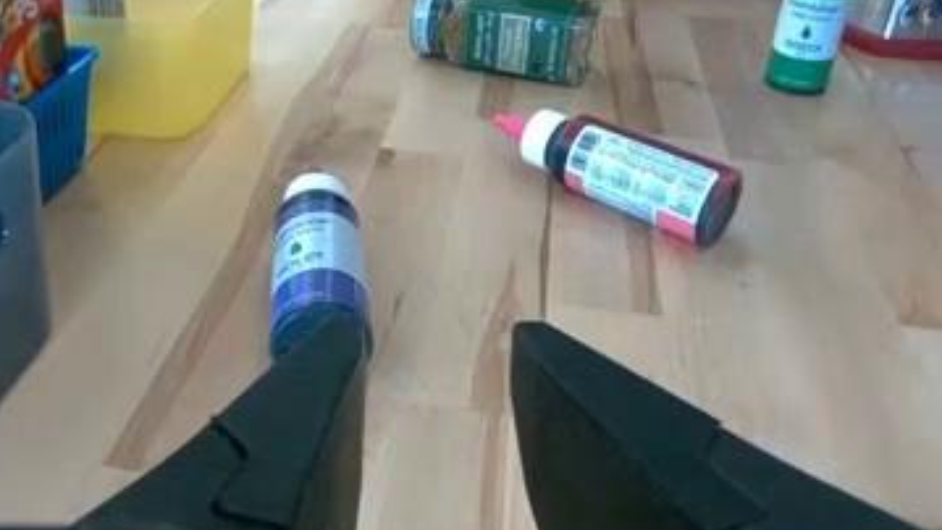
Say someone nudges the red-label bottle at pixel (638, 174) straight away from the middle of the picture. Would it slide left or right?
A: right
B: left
A
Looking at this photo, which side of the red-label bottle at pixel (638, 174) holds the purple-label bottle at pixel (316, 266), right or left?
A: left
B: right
A
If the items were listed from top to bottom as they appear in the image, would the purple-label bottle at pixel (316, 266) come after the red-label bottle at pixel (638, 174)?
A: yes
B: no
A
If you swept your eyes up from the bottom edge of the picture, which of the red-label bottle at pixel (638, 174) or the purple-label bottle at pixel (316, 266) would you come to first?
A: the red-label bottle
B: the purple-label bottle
B
